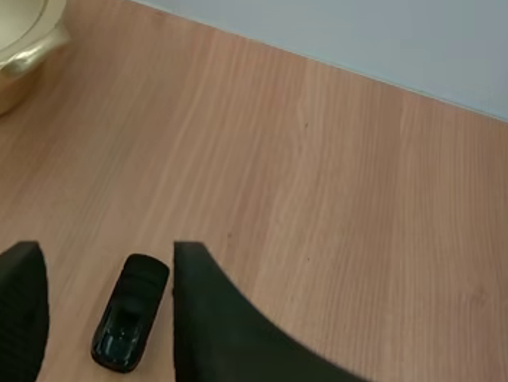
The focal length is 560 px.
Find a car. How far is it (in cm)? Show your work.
Position in the image: (130, 310)
Edges: (109, 370), (148, 256)
Apparent size = sqrt((148 - 109)**2 + (370 - 256)**2) = 120 px
Real size ~ 6.5 cm
Depth = focal length * real size / apparent size = 560 * 6.5 / 120 = 30.3 cm
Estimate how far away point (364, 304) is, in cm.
34.5
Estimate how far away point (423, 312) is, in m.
0.347
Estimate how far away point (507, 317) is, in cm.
35.1
